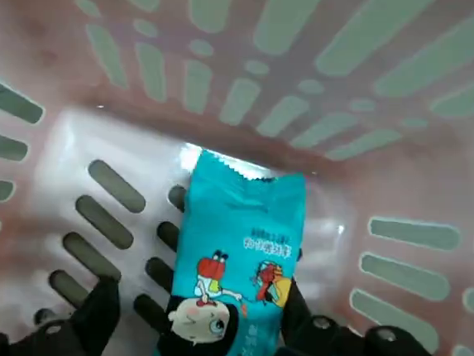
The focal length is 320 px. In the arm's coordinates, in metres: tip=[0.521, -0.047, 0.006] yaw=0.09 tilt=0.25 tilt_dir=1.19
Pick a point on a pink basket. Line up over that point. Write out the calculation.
Pink basket: at (14, 148)
Where the gripper would land: (200, 282)
Error right in the image: about -0.076 m
Error up in the image: about 0.060 m
Image right, in the arm's axes = (cos(yaw), sin(yaw)) = (cos(0.09), sin(0.09)) = (0.996, 0.090)
Image up, in the arm's axes = (-sin(yaw), cos(yaw)) = (-0.090, 0.996)
Move = error right * image right + error up * image up = -0.076 * (0.996, 0.090) + 0.060 * (-0.090, 0.996) = (-0.081, 0.053) m
Goal = tip + move = (0.521, -0.047) + (-0.081, 0.053) = (0.440, 0.006) m
Length of the move = sqrt((-0.081)^2 + 0.053^2) = 0.097 m
Already lined up (within 0.02 m)? 0.097 >= 0.02, so no
